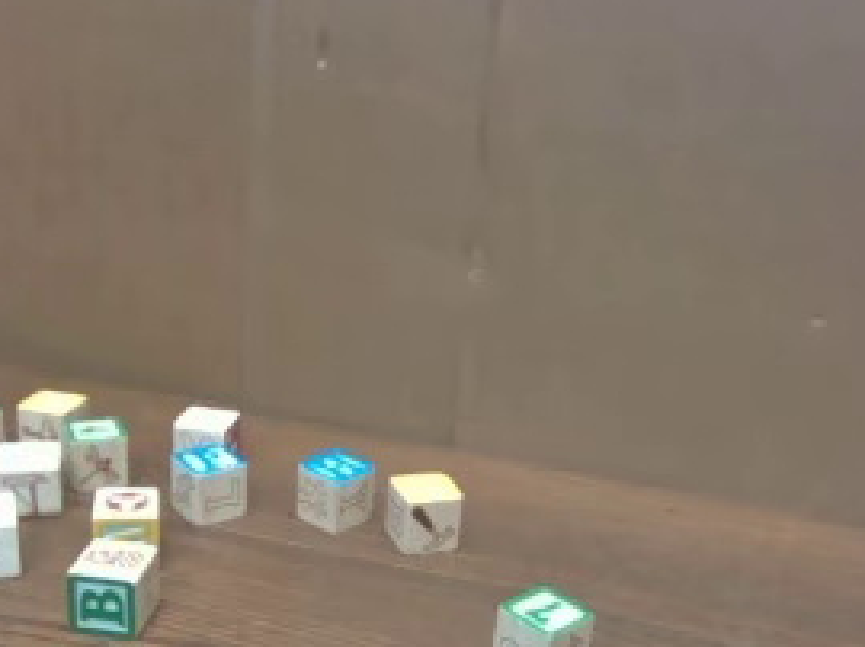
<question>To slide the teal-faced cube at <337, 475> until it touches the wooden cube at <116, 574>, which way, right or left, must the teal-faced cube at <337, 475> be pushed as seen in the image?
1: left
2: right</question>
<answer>1</answer>
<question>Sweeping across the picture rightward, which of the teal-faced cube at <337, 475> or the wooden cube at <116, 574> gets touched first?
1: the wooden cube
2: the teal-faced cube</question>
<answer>1</answer>
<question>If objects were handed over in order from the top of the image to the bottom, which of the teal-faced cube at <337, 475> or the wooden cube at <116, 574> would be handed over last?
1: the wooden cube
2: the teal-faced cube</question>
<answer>1</answer>
